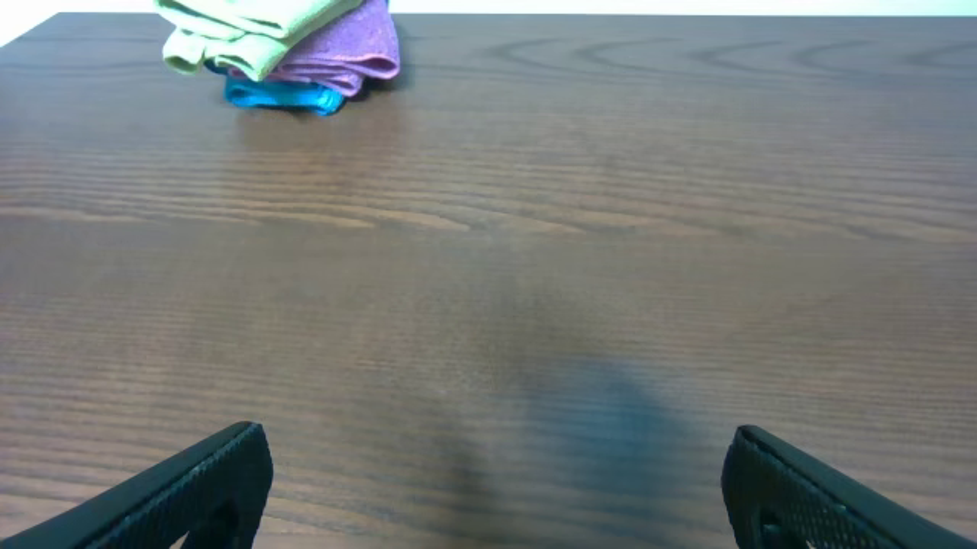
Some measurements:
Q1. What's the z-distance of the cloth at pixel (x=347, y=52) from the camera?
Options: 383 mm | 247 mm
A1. 383 mm

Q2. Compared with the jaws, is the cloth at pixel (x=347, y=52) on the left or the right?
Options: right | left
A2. left

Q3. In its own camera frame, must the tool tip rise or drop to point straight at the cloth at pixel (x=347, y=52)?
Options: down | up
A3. up

